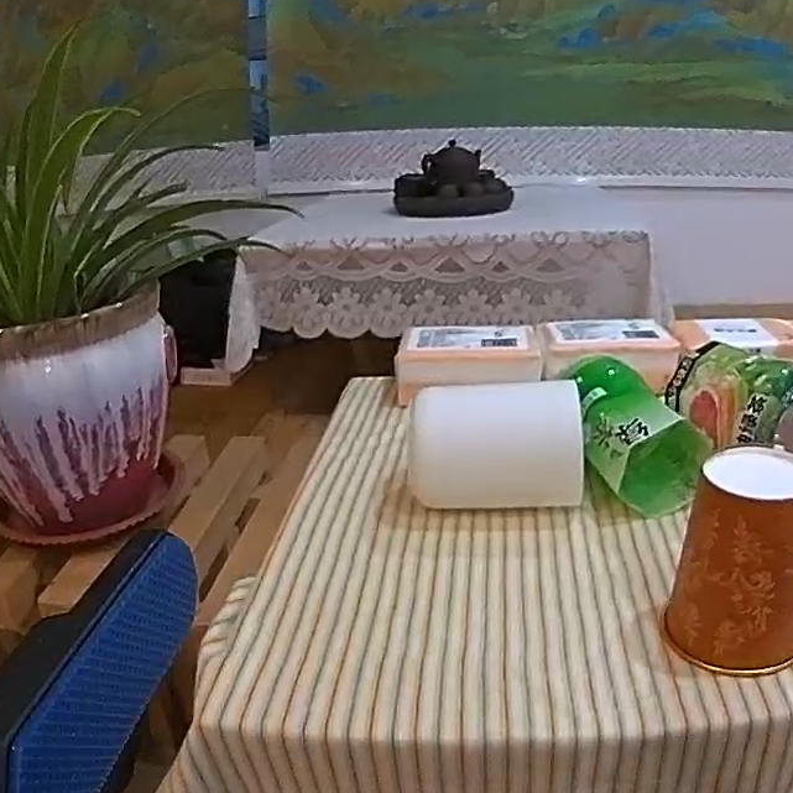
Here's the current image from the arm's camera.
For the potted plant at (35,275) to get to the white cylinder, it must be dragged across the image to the right.
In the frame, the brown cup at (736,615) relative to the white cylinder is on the right.
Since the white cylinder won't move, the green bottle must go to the left in the image to meet it.
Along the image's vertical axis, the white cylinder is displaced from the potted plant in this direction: down.
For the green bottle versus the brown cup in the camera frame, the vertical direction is up.
